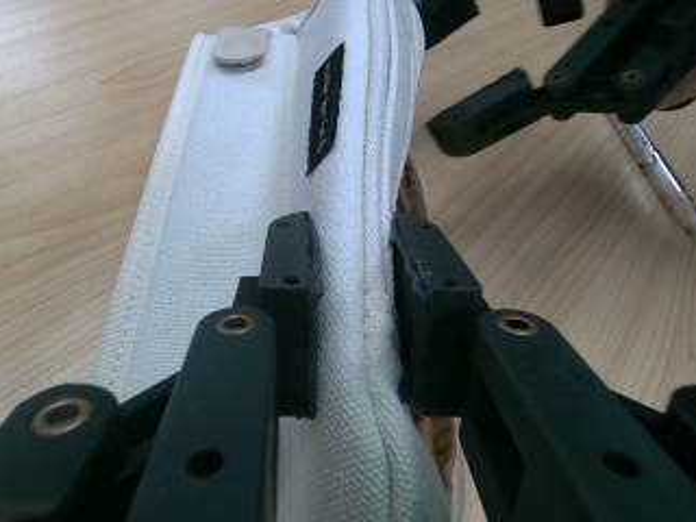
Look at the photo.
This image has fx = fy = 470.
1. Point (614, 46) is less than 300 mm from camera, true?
Yep
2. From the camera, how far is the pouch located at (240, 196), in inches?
It's 7.4 in away.
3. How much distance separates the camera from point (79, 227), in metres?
About 0.179 m from the camera.
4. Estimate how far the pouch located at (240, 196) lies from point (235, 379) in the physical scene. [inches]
Straight line: 5.3 in.
